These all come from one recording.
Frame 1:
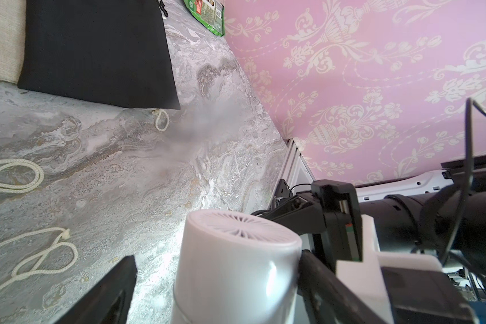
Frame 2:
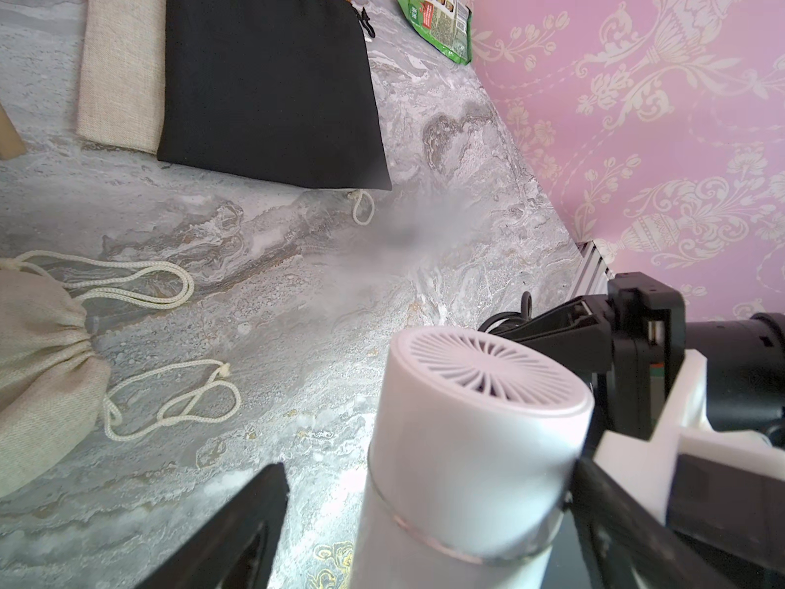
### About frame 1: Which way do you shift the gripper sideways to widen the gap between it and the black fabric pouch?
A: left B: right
B: right

